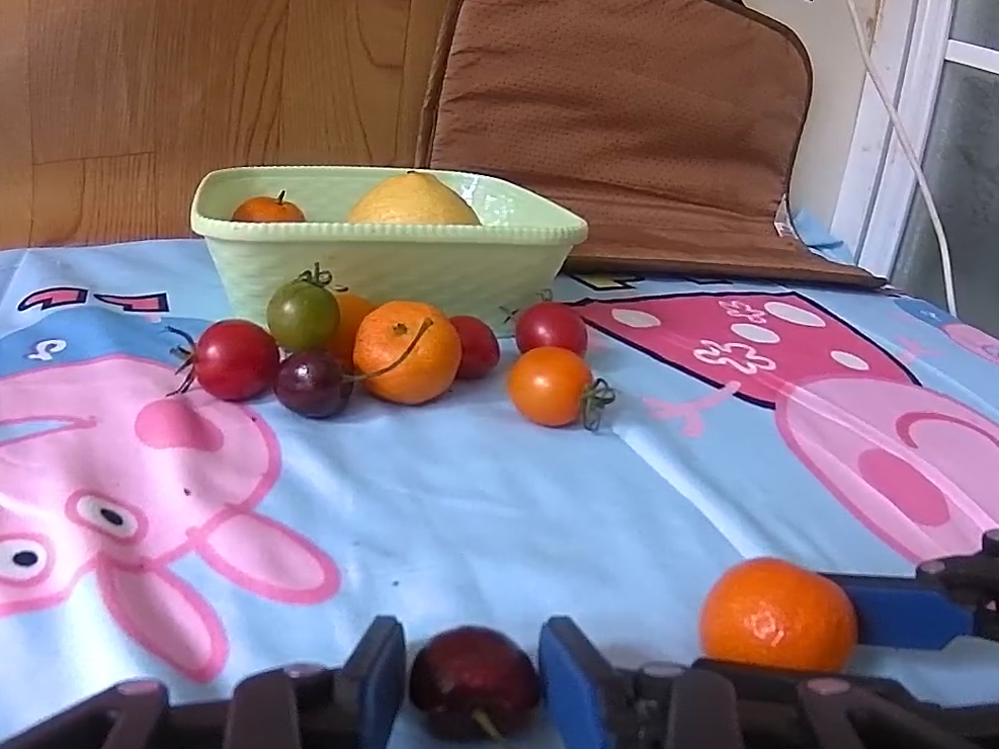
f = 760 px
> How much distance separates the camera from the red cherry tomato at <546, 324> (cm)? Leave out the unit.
29.6
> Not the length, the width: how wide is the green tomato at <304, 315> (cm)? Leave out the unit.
2.5
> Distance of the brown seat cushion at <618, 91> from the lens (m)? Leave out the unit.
0.540
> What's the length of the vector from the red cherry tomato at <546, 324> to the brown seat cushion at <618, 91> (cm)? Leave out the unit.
35.0
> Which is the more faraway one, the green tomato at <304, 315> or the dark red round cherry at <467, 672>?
green tomato
